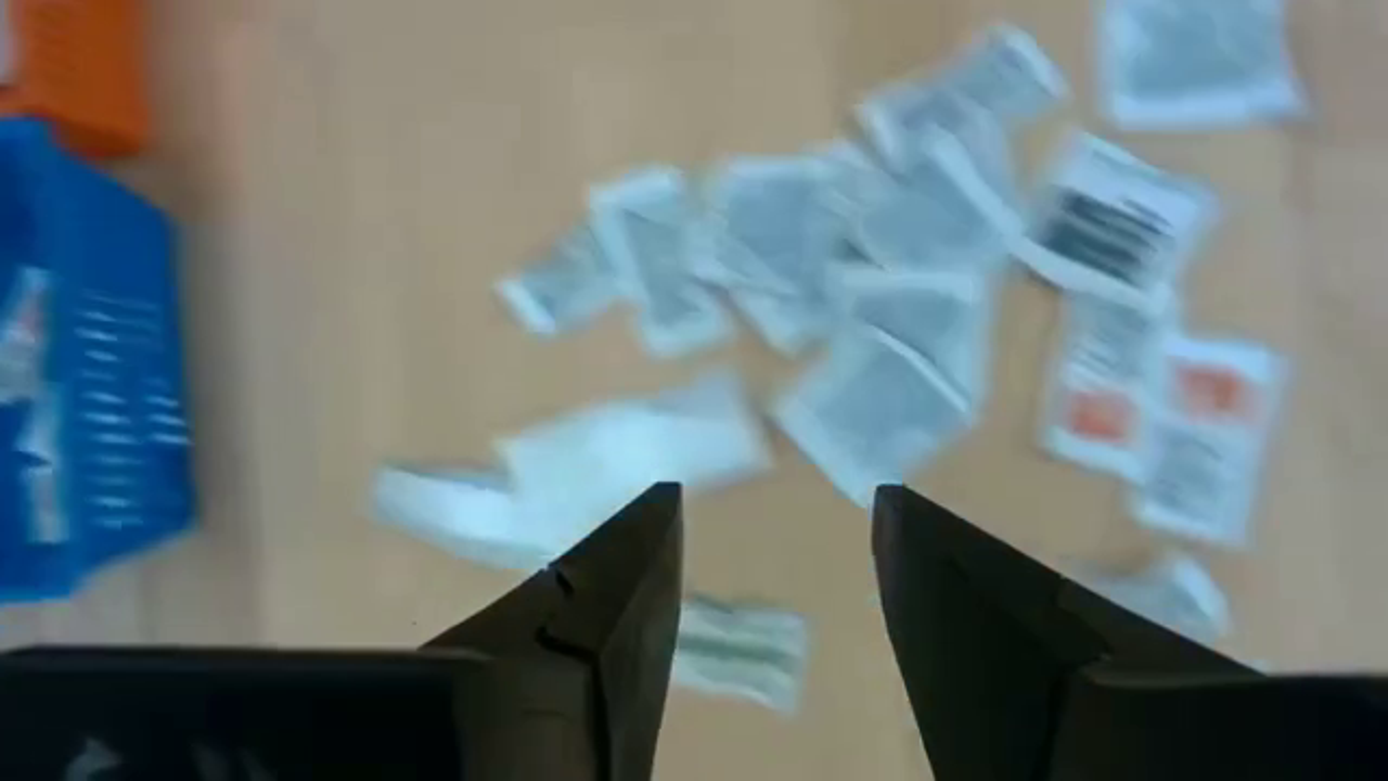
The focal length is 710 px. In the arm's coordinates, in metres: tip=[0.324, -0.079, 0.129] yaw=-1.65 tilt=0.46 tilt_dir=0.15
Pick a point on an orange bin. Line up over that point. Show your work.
Orange bin: at (74, 87)
Going straight down, the gripper lands at: (775, 494)
Error right in the image ~ -0.238 m
Error up in the image ~ 0.141 m
Image right, in the arm's axes = (cos(yaw), sin(yaw)) = (cos(-1.65), sin(-1.65)) = (-0.079, -0.997)
Image up, in the arm's axes = (-sin(yaw), cos(yaw)) = (0.997, -0.079)
Move = error right * image right + error up * image up = -0.238 * (-0.079, -0.997) + 0.141 * (0.997, -0.079) = (0.159, 0.226) m
Goal = tip + move = (0.324, -0.079) + (0.159, 0.226) = (0.483, 0.147) m
Length of the move = sqrt(0.159**2 + 0.226**2) = 0.276 m
Already lined up (within 0.02 m)? 0.276 >= 0.02, so no
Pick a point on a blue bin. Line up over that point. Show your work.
Blue bin: at (83, 235)
Going straight down, the gripper lands at: (775, 494)
Error right in the image ~ -0.224 m
Error up in the image ~ 0.086 m
Image right, in the arm's axes = (cos(yaw), sin(yaw)) = (cos(-1.65), sin(-1.65)) = (-0.079, -0.997)
Image up, in the arm's axes = (-sin(yaw), cos(yaw)) = (0.997, -0.079)
Move = error right * image right + error up * image up = -0.224 * (-0.079, -0.997) + 0.086 * (0.997, -0.079) = (0.103, 0.217) m
Goal = tip + move = (0.324, -0.079) + (0.103, 0.217) = (0.427, 0.138) m
Length of the move = sqrt(0.103**2 + 0.217**2) = 0.240 m
Already lined up (within 0.02 m)? 0.240 >= 0.02, so no
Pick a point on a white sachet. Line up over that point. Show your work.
White sachet: at (1198, 72)
Going straight down, the gripper lands at: (775, 494)
Error right in the image ~ 0.142 m
Error up in the image ~ 0.138 m
Image right, in the arm's axes = (cos(yaw), sin(yaw)) = (cos(-1.65), sin(-1.65)) = (-0.079, -0.997)
Image up, in the arm's axes = (-sin(yaw), cos(yaw)) = (0.997, -0.079)
Move = error right * image right + error up * image up = 0.142 * (-0.079, -0.997) + 0.138 * (0.997, -0.079) = (0.126, -0.152) m
Goal = tip + move = (0.324, -0.079) + (0.126, -0.152) = (0.450, -0.231) m
Length of the move = sqrt(0.126**2 + (-0.152)**2) = 0.197 m
Already lined up (within 0.02 m)? 0.197 >= 0.02, so no
